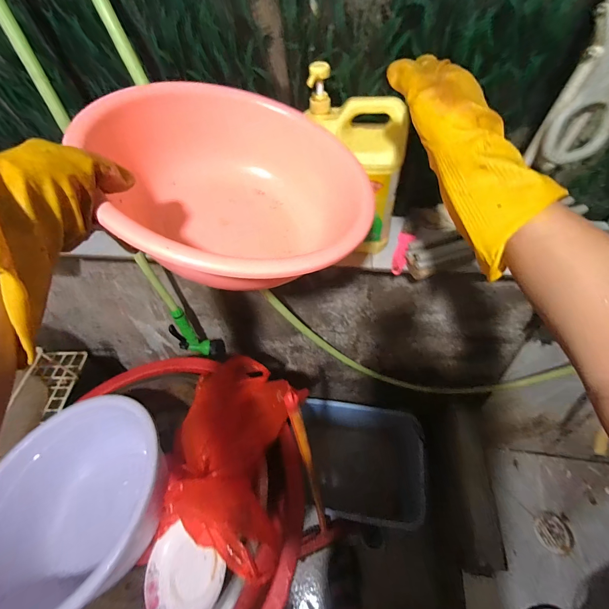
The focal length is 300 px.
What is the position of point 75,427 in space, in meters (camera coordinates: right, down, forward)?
(-0.587, 0.317, 0.764)

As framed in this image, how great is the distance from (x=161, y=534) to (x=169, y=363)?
1.419 feet

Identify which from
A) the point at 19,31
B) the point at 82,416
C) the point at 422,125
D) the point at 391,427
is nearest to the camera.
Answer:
the point at 422,125

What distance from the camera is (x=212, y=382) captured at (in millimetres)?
786

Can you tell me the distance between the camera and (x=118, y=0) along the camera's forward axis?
0.479 meters

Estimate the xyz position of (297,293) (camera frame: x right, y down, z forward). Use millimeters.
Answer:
(-19, -32, 867)

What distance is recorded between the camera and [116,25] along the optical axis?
43.8 cm

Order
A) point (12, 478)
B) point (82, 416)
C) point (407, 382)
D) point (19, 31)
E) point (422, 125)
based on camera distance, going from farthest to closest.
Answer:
point (407, 382)
point (82, 416)
point (12, 478)
point (19, 31)
point (422, 125)

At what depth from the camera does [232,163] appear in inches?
19.92

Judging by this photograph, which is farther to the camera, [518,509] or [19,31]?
[518,509]

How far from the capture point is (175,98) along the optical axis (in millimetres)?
432

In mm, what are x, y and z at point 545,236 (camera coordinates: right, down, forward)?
(203, -58, 251)

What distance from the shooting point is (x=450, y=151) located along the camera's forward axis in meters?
0.284

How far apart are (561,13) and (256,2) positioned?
441 millimetres

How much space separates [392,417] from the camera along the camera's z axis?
124.9cm

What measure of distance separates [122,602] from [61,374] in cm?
67.3

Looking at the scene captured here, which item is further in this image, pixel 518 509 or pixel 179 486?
pixel 518 509

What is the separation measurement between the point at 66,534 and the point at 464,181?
1.029 metres

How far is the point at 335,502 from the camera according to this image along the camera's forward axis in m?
1.322

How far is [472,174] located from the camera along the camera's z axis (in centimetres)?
27.6

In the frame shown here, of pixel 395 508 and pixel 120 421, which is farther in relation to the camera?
pixel 395 508

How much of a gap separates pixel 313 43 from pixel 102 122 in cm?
35.2

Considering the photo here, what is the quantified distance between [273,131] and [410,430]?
1181 millimetres
